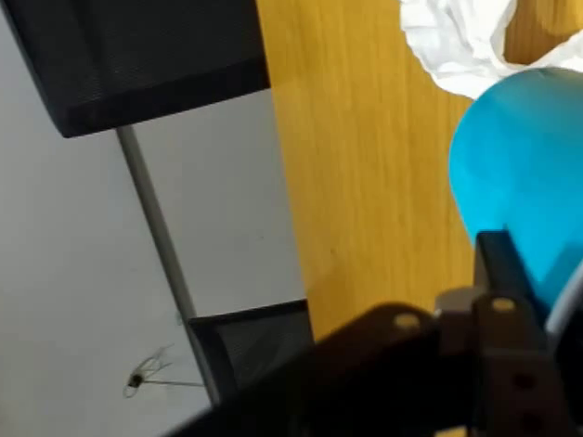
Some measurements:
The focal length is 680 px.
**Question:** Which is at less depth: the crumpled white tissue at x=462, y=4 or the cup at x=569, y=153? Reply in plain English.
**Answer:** Between the crumpled white tissue at x=462, y=4 and the cup at x=569, y=153, the one more in the foreground is the cup.

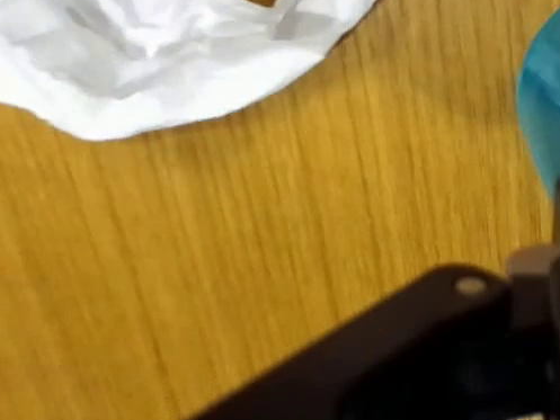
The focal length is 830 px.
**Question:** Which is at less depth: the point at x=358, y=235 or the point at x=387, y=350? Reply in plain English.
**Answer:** Between the point at x=358, y=235 and the point at x=387, y=350, the one more in the foreground is the point at x=387, y=350.

